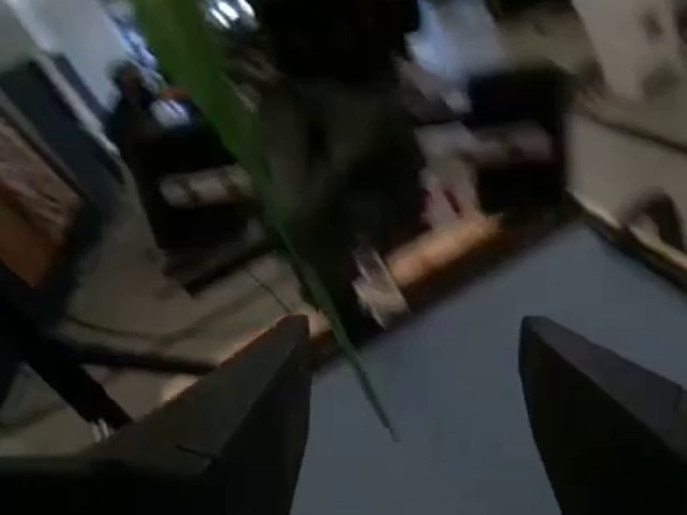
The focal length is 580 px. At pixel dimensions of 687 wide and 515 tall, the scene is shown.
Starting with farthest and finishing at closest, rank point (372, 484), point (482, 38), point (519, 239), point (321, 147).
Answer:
1. point (482, 38)
2. point (519, 239)
3. point (372, 484)
4. point (321, 147)

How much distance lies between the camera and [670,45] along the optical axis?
274.6 centimetres

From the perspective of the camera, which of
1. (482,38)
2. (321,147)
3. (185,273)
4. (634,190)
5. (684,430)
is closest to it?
(684,430)

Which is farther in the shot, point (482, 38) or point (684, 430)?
point (482, 38)

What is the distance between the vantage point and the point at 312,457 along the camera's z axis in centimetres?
72.1

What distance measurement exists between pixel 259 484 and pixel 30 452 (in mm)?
3337

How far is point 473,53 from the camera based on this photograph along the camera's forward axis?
450.2 centimetres

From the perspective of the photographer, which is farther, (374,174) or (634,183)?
(634,183)

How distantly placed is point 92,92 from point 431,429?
525.0cm

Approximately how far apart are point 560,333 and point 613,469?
0.081 feet

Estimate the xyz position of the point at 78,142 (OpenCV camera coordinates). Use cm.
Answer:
(-232.0, -101.5, 510.8)

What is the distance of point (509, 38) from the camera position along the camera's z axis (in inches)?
177.13

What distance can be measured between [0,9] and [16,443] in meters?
3.616

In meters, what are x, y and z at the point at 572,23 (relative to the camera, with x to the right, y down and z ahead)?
(1.659, -1.691, 4.041)

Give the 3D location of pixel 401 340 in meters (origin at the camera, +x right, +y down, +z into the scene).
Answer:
(0.082, 0.117, 0.818)

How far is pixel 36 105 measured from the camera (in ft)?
16.111

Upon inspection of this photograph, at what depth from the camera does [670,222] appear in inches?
29.01

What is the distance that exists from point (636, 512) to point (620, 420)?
0.036ft

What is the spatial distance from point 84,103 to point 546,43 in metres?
3.856

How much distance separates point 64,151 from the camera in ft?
16.640

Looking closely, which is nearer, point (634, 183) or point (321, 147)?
point (321, 147)

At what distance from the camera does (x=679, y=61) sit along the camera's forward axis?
2.814 meters

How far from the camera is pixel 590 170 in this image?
247.6cm
